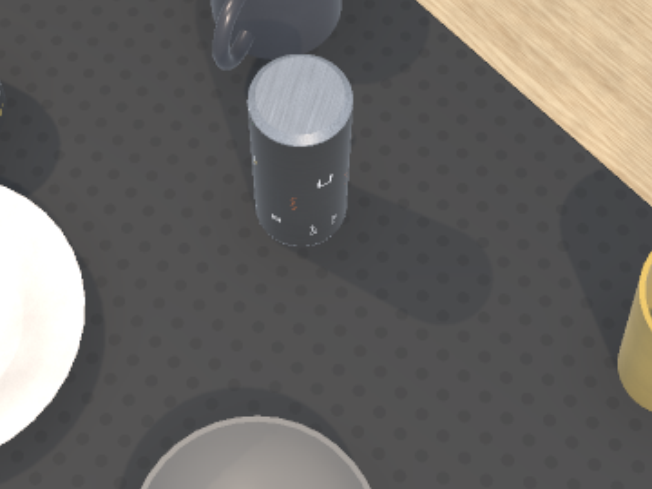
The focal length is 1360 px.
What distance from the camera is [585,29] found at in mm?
1639

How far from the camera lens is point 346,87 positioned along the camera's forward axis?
2.240ft

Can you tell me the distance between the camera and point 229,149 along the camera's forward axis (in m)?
0.817

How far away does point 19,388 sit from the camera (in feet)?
2.441

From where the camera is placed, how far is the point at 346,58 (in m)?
0.843

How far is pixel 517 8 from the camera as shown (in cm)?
165.1
